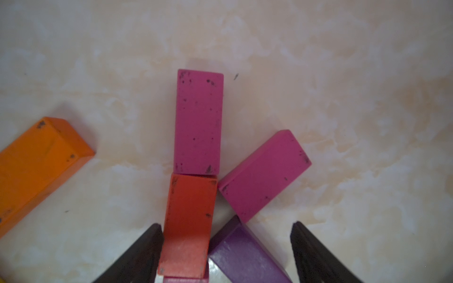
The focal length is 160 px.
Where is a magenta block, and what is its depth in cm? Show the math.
Position in the image: (199, 122)
Edges: (175, 121), (221, 123)
Size in pixels = √((221 - 175)² + (123 - 121)²) = 46 px
Actual size ≈ 2.9 cm
Depth = focal length · actual size / size in pixels = 160 · 2.9 / 46 = 10.1 cm
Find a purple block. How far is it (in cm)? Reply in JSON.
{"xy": [245, 257], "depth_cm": 10.6}
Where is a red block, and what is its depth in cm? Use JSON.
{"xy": [188, 220], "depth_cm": 10.2}
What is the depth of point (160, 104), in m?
0.11
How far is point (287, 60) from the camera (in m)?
0.12
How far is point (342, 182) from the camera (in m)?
0.13
